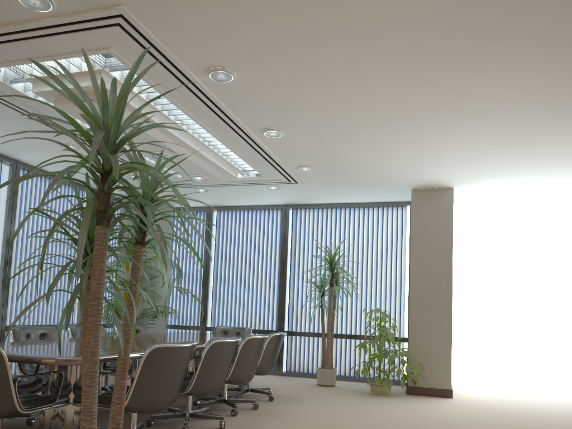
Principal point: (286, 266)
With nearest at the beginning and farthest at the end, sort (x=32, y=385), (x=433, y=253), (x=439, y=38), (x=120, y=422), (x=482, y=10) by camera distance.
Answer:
(x=120, y=422) < (x=482, y=10) < (x=439, y=38) < (x=32, y=385) < (x=433, y=253)

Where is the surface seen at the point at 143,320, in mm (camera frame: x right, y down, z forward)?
(-2329, 885, 8069)

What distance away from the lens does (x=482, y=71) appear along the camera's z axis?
3801mm

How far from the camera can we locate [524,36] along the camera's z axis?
3.32 meters

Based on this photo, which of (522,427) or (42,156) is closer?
(522,427)

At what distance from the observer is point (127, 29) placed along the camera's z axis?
134 inches

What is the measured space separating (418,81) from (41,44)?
9.58ft

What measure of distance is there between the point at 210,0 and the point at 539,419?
5.55m

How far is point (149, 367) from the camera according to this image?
3657 mm

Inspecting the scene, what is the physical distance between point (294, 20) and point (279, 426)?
358 centimetres

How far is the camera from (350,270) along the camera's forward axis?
8.54 m

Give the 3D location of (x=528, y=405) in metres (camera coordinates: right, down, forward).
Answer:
(3.26, 1.87, 6.62)

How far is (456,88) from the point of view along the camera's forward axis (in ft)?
13.5

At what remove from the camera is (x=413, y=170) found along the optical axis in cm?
646

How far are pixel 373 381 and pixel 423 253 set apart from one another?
2025mm

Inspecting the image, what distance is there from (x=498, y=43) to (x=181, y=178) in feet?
16.3

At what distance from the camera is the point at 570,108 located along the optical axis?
4404mm

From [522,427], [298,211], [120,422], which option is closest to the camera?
[120,422]

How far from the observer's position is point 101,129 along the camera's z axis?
1749 mm

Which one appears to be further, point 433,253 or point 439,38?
point 433,253

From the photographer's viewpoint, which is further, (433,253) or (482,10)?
(433,253)

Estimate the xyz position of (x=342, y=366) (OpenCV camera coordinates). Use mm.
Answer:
(961, 1708, 8431)

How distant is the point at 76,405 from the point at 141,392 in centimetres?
64
